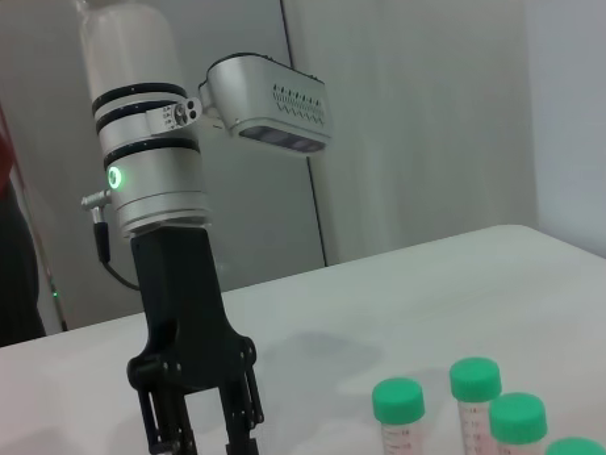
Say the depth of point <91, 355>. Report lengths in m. Roughly 0.704 metres
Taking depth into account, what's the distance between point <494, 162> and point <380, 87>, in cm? Roughly 41.1 centimetres
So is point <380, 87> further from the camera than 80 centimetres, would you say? Yes
